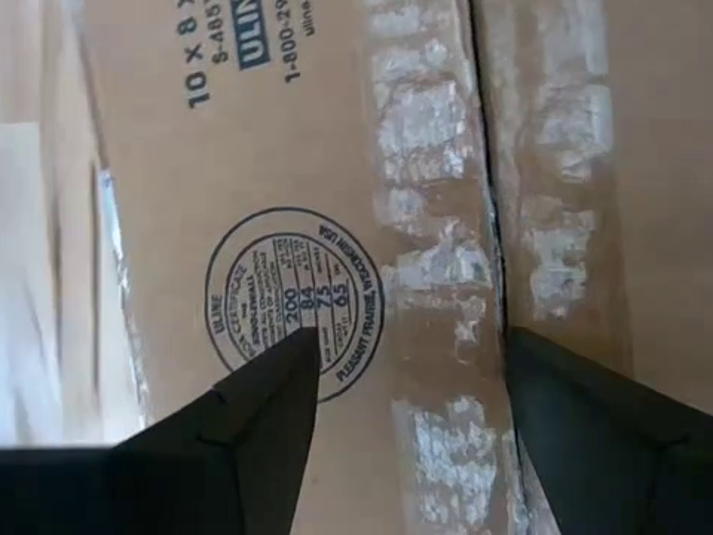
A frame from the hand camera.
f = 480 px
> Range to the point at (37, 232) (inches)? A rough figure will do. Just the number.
11
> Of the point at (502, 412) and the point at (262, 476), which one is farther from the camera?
point at (502, 412)
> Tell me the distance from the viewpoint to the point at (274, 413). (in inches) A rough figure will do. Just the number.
3
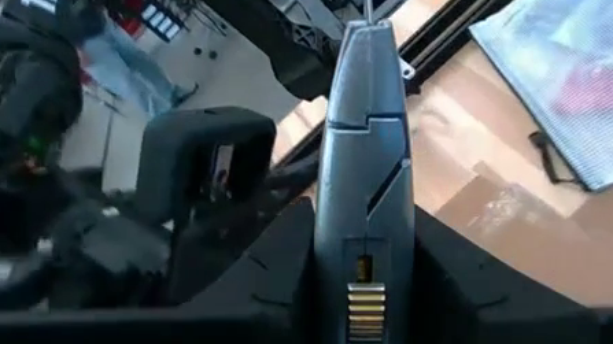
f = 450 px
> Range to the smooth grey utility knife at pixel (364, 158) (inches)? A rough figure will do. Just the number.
3
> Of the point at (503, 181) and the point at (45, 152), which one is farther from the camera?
point at (503, 181)
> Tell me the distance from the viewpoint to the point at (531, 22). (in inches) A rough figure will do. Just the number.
20
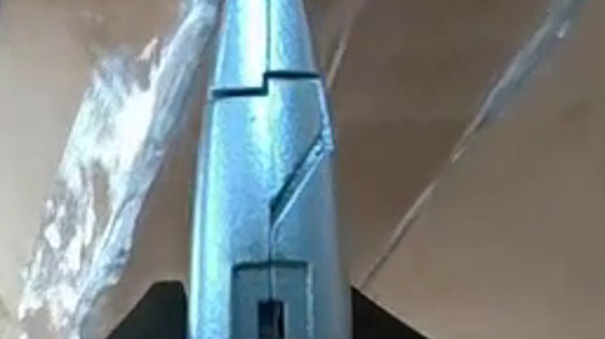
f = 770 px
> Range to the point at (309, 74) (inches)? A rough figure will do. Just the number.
3
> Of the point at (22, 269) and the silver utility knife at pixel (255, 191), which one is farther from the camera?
point at (22, 269)
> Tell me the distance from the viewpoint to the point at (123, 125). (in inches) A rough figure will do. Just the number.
6
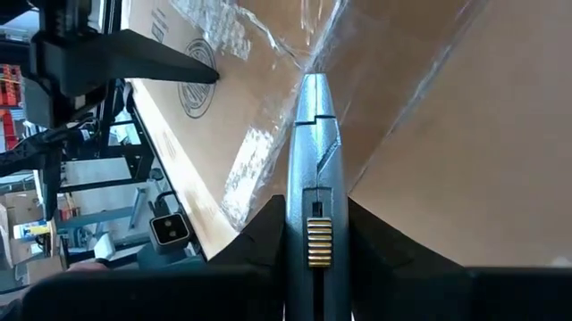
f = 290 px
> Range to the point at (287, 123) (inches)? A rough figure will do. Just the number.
6
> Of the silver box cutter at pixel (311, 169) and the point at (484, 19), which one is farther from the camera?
point at (484, 19)
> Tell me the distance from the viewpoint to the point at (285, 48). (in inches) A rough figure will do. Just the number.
5
